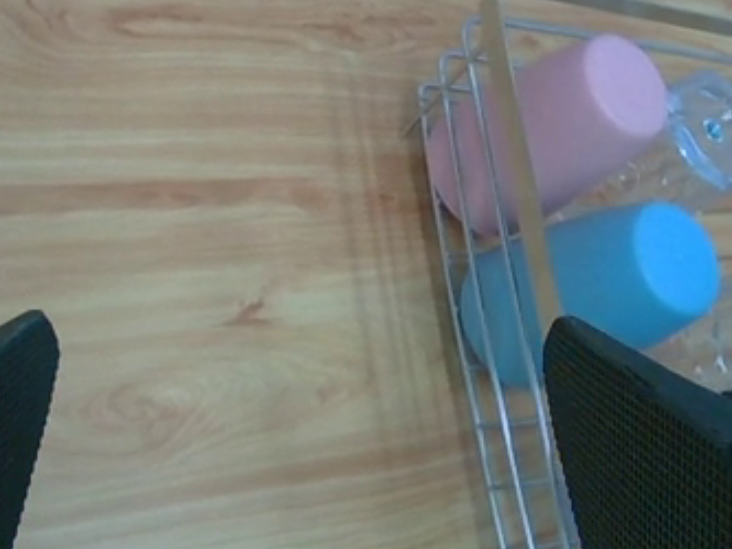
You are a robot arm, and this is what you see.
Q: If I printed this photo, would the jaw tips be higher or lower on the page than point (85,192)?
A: In the photo, the jaw tips appear lower than point (85,192).
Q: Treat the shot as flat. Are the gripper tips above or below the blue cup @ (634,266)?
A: In the shot, the gripper tips are below the blue cup @ (634,266).
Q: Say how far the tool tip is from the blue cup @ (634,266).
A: 250 mm in a straight line.
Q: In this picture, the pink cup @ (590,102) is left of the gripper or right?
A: Should be right.
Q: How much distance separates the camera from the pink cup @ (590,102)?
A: Approximately 377 mm.
